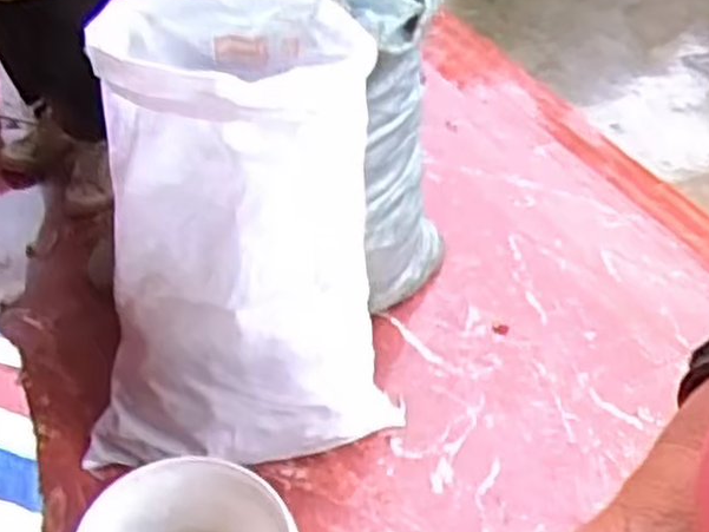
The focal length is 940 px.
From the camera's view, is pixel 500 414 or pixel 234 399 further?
pixel 500 414

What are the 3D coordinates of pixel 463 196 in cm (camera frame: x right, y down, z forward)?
(22.6, -14.5, 194.0)

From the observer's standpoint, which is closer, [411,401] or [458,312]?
[411,401]

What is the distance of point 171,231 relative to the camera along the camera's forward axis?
1127 millimetres

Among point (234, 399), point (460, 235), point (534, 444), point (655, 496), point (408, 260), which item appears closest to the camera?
point (655, 496)

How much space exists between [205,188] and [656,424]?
2.851ft

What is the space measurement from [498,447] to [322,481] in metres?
0.276

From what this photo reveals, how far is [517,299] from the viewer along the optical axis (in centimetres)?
172.8

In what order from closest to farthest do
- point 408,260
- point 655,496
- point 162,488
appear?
1. point 655,496
2. point 162,488
3. point 408,260

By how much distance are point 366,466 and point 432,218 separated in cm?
54.3

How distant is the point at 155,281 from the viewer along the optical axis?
118.9 cm

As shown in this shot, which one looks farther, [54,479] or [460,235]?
[460,235]

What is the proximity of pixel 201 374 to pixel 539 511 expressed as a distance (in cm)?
55.8

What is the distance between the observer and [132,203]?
1110 millimetres

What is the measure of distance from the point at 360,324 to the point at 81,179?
647 mm

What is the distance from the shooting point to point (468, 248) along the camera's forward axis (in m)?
1.797

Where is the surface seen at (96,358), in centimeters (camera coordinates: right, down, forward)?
(-44.3, 15.8, 161.2)

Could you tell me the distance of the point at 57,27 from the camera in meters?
1.624

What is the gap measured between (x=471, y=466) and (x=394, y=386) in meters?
0.184

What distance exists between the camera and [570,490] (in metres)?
1.432

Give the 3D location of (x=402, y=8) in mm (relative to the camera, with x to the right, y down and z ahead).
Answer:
(67, -358, 1291)

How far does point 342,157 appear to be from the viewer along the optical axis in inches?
47.44

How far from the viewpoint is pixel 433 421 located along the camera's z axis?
1.478 metres
